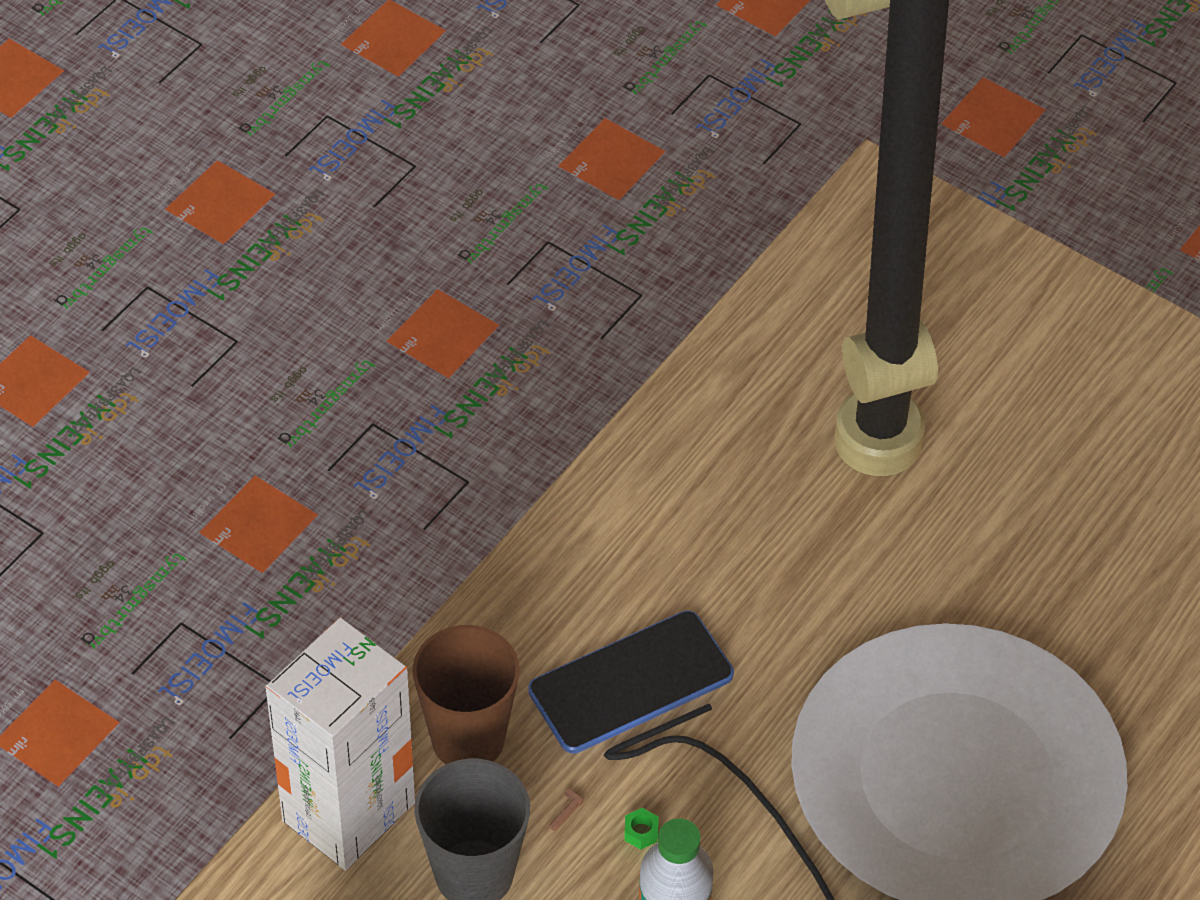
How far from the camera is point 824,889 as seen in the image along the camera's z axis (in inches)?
96.59

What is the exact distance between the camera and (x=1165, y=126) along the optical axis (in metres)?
3.86

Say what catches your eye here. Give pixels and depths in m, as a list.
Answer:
- hex key [568, 809]: 2.490 m
- box [342, 742]: 2.321 m

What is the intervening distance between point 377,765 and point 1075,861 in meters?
0.54

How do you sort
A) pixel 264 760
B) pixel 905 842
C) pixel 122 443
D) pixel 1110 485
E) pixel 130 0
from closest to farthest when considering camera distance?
1. pixel 905 842
2. pixel 1110 485
3. pixel 264 760
4. pixel 122 443
5. pixel 130 0

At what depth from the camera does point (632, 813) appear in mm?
2480

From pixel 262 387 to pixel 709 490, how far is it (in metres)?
1.04

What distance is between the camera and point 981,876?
2457mm

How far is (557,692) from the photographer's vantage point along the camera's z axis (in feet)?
8.37

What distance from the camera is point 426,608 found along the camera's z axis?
3.44 metres

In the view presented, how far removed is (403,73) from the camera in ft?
12.77

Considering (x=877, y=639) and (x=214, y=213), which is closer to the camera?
(x=877, y=639)

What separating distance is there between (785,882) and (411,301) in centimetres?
136.8

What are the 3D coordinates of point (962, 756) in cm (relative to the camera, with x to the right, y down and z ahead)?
(28.4, 24.0, 252.6)

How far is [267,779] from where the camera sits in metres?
3.31

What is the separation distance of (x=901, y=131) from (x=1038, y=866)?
0.57 metres

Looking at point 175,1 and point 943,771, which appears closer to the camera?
point 943,771

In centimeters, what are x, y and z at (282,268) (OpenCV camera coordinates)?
(-36.6, -20.9, 370.9)
